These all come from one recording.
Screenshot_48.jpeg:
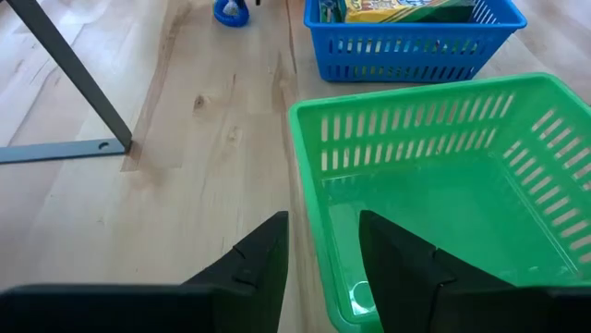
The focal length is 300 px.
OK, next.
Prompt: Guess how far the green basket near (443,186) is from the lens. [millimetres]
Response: 188

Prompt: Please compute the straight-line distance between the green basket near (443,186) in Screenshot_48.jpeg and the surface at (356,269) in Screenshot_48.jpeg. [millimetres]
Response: 80

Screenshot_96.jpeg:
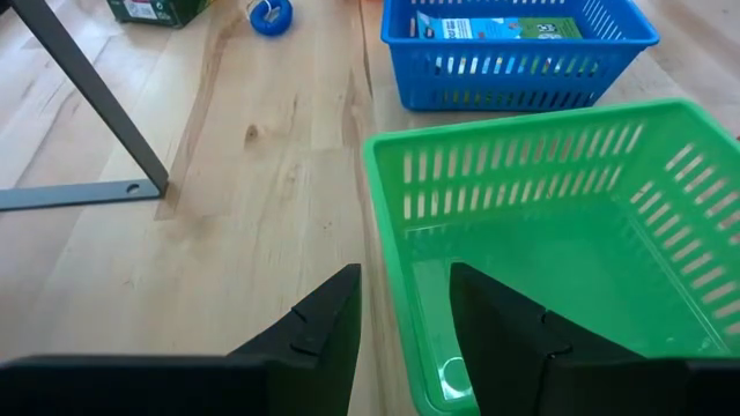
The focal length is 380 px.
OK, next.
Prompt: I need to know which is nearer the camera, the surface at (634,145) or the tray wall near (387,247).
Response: tray wall near (387,247)

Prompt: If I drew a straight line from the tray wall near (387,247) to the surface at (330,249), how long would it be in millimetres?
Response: 68

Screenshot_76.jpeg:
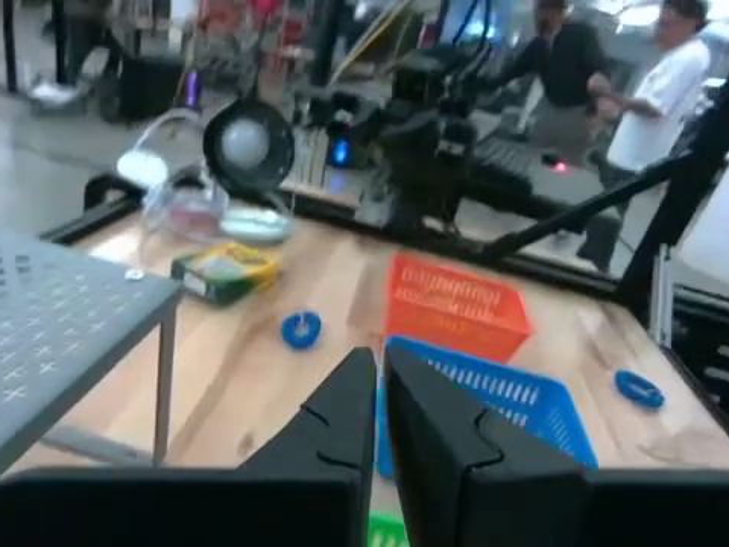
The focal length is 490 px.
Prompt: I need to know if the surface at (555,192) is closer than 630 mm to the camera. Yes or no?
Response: no

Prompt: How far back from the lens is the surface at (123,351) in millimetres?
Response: 201

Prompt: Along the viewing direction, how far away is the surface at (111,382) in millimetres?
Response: 353

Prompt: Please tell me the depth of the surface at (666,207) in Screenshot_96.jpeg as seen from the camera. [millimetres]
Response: 179

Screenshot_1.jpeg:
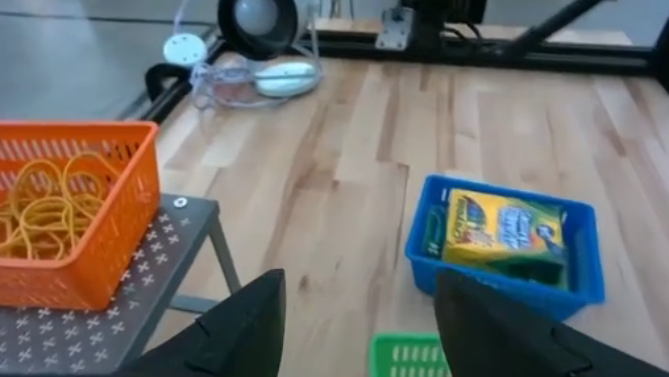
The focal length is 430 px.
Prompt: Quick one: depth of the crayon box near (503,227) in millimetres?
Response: 383

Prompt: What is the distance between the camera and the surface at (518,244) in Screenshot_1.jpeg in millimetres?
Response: 366

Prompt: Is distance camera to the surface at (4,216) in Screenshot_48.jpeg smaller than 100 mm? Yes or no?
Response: no

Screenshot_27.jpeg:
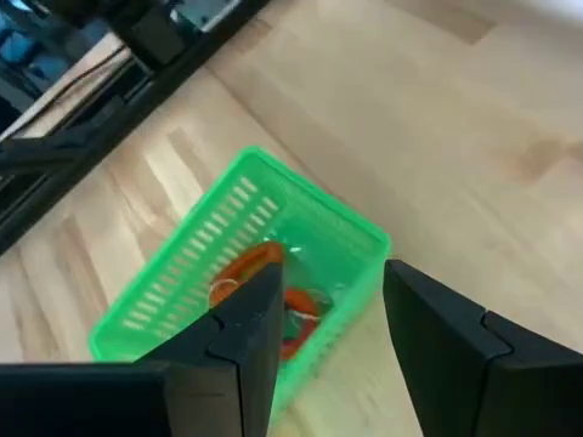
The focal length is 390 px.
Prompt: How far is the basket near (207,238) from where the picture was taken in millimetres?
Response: 250

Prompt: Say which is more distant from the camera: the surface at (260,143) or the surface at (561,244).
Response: surface at (260,143)

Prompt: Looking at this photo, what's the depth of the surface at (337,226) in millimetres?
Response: 220

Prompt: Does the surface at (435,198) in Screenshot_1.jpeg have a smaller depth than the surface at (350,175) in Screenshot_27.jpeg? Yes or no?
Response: no

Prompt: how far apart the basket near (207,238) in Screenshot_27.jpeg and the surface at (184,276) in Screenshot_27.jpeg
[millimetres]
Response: 28

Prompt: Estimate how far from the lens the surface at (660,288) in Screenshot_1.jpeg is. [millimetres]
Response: 392

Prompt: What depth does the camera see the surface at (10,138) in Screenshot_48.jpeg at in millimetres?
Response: 224

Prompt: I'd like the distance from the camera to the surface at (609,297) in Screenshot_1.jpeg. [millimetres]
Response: 385

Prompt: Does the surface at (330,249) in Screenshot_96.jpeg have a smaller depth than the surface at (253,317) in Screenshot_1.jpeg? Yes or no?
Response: no

